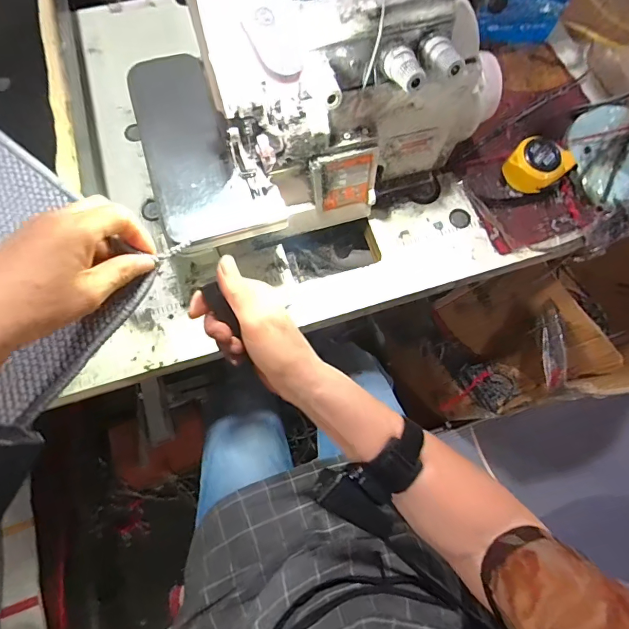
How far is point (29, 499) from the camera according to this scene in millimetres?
712

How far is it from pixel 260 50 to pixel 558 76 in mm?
483

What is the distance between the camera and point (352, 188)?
0.432 metres

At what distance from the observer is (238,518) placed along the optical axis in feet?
1.654

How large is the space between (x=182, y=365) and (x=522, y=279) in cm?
48.7

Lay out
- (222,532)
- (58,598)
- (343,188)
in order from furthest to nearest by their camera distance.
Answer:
(58,598) > (222,532) > (343,188)

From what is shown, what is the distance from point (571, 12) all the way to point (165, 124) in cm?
151.1

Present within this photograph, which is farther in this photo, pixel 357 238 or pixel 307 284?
pixel 357 238

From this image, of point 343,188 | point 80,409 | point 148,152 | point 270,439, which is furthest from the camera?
point 80,409

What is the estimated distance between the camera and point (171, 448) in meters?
1.109

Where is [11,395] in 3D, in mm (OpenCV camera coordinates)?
(-217, 58, 289)

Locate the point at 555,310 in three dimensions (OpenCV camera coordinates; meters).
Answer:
(0.353, -0.006, 0.591)

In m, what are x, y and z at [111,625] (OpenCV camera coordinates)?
(-0.493, 0.757, 0.983)

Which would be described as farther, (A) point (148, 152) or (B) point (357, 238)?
(B) point (357, 238)

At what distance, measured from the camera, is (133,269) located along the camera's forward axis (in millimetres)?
297

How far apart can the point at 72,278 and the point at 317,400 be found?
19.4cm

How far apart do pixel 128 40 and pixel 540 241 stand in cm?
60.7

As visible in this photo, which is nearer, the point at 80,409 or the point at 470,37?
the point at 470,37

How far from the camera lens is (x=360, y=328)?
3.701 feet

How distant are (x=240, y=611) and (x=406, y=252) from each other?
455 mm

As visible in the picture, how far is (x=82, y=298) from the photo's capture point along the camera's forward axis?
26.0 centimetres

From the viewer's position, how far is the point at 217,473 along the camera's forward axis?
55.4 centimetres

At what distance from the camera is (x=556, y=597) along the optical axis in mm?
255
